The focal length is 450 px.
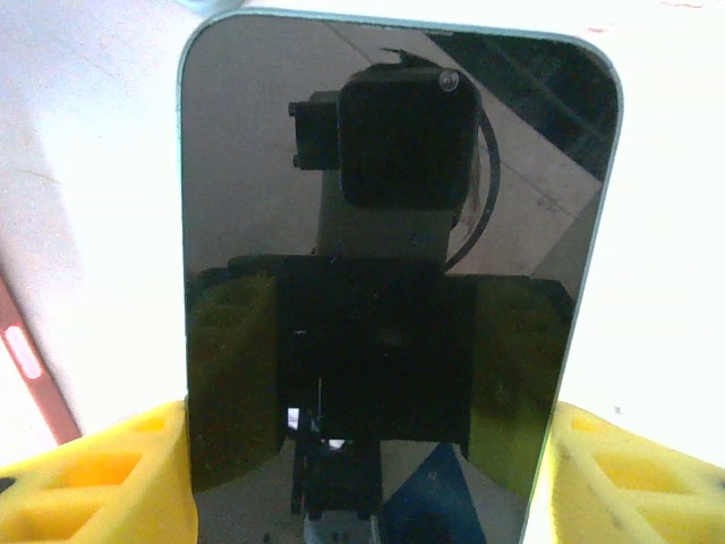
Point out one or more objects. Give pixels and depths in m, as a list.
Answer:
- phone [397, 260]: 0.083 m

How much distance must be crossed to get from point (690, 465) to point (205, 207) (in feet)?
0.292

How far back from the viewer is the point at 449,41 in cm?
6.7

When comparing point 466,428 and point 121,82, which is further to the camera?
point 121,82

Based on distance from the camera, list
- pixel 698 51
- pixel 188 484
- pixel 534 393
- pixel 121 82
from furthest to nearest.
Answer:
1. pixel 121 82
2. pixel 698 51
3. pixel 534 393
4. pixel 188 484

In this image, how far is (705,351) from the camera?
13.8 cm

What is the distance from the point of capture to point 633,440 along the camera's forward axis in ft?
0.244

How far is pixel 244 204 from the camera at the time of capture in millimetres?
80

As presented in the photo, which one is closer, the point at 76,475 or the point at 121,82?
the point at 76,475

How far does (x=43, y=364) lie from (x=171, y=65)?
0.128 meters

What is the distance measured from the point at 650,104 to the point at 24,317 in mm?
234

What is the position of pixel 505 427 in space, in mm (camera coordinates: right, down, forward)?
(27, 29, 84)

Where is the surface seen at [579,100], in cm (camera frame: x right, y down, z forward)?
(3.5, -2.7, 7.0)

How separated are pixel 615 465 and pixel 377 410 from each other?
0.041 metres

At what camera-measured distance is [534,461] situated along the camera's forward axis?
69 millimetres

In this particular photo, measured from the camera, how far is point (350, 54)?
0.227 feet

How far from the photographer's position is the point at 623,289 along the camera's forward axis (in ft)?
0.456

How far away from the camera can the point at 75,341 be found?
0.175m
